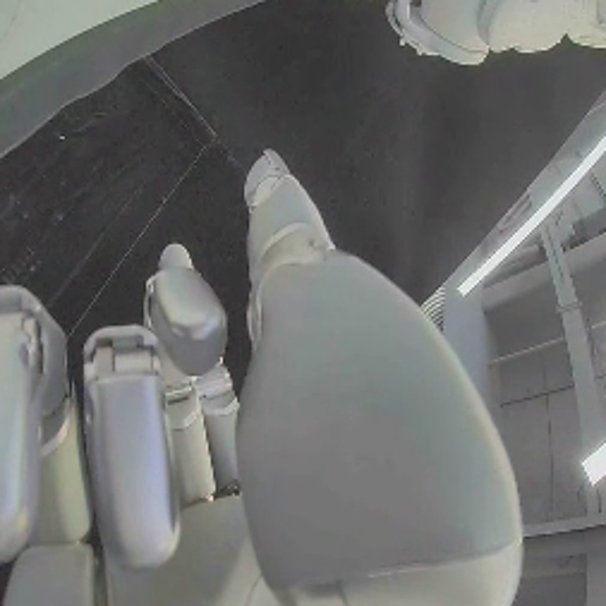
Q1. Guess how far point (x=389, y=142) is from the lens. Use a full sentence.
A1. Seen from the camera, point (x=389, y=142) lies at a depth of 108.8 cm.

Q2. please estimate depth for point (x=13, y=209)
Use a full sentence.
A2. The depth of point (x=13, y=209) is 59.3 cm.

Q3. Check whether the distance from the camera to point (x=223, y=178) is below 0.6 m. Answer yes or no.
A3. no

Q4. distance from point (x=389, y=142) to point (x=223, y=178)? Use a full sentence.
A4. The distance separating point (x=389, y=142) and point (x=223, y=178) is roughly 60.8 cm.

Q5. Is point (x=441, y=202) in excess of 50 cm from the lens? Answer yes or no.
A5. yes

